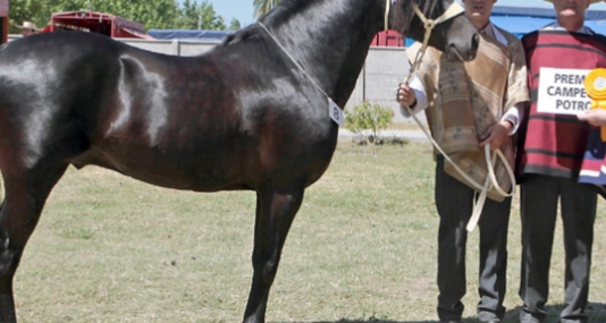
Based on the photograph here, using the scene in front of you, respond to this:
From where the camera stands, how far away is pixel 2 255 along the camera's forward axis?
421 cm

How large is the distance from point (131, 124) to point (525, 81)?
2372mm

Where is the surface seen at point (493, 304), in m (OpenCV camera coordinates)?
(1.21, 0.91, 4.93)

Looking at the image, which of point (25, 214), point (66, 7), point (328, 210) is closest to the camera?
point (25, 214)

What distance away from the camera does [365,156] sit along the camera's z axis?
47.1ft

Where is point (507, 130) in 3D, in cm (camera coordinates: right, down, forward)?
(124, -19, 469)

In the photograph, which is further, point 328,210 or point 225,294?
point 328,210

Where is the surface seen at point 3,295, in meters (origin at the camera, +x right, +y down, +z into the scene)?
(-1.58, 0.71, 4.26)

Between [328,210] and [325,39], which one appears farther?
[328,210]

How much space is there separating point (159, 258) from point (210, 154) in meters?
2.98

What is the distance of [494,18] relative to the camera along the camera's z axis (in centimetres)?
2054

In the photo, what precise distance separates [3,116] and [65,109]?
1.06ft

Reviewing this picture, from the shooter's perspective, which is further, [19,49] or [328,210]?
[328,210]

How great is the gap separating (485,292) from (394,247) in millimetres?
2555

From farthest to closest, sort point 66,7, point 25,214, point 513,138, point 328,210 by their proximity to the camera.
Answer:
point 66,7 > point 328,210 > point 513,138 > point 25,214

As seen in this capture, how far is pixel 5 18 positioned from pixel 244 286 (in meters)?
20.2

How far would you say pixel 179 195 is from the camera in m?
10.1

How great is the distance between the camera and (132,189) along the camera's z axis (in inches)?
411

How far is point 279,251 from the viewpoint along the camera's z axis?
176 inches

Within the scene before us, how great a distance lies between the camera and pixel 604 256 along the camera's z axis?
7260 mm

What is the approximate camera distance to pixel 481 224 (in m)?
4.97

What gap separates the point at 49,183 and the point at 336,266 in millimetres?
3116

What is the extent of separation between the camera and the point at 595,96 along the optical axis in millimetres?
4316
